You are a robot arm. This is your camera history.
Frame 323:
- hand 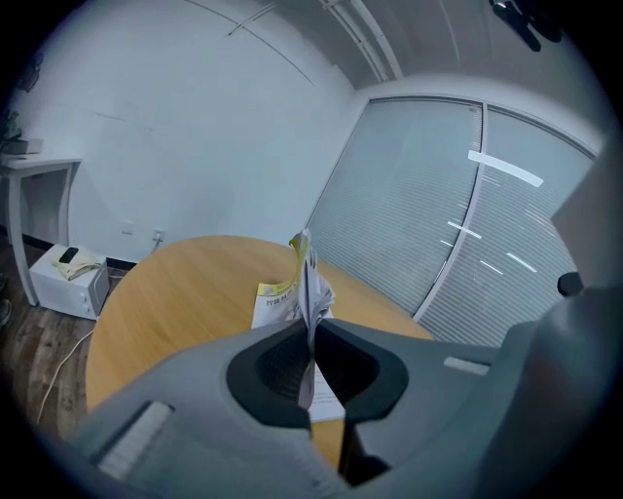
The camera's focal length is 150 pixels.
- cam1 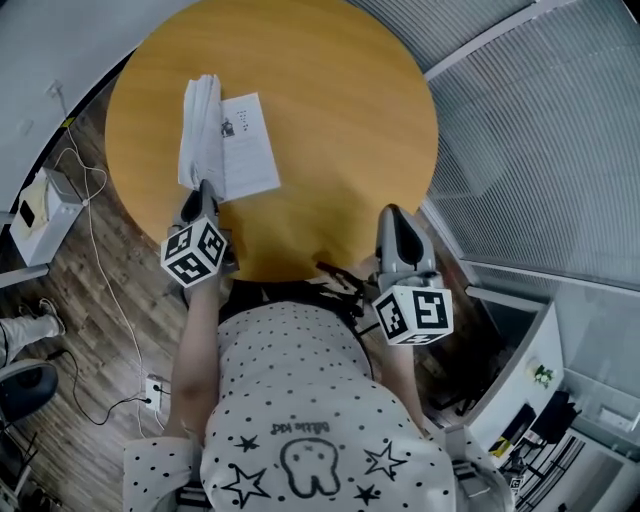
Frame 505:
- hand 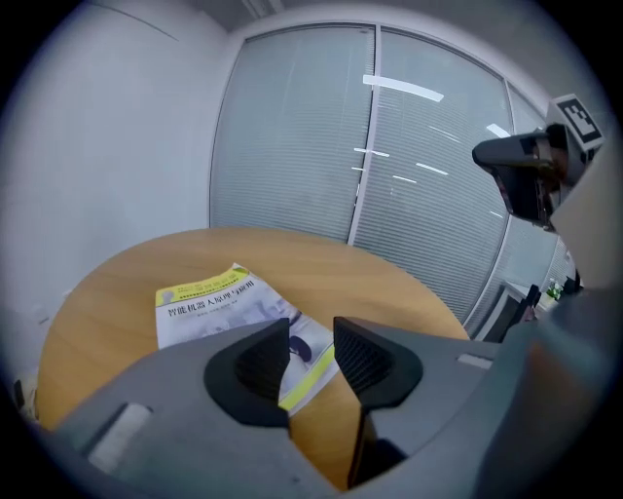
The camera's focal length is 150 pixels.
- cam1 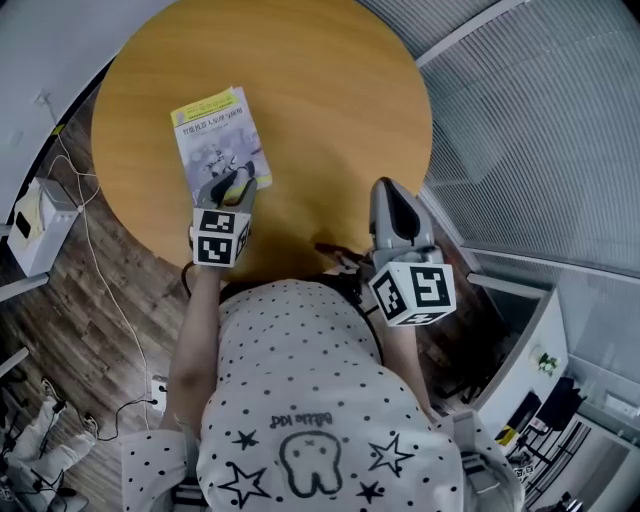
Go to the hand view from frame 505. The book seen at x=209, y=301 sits 0.211 metres from the camera.
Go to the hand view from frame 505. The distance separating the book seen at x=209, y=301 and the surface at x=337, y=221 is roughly 0.755 metres.
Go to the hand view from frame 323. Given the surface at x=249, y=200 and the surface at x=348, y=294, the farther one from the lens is the surface at x=249, y=200.
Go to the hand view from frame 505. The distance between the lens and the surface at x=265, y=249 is 0.498 metres.
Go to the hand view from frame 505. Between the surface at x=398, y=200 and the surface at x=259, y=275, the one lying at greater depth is the surface at x=398, y=200.
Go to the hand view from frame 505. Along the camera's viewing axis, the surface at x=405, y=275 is 0.474 metres out.
